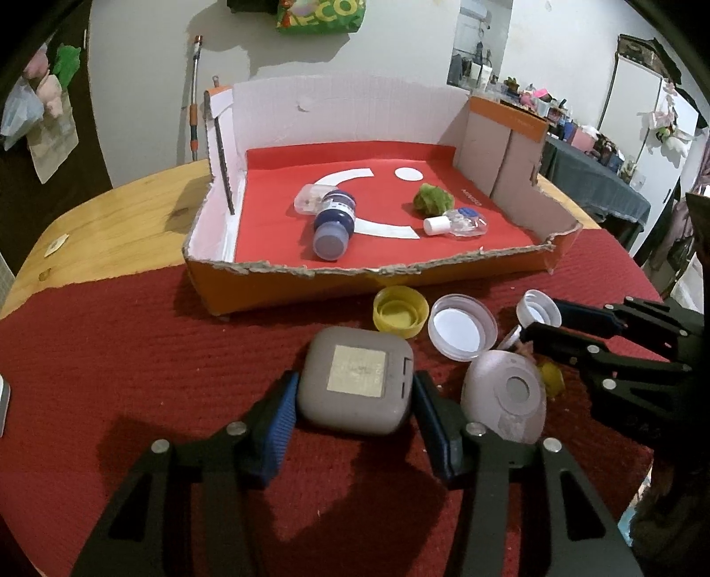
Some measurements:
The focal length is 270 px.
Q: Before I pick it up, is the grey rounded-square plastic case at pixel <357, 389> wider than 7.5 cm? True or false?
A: false
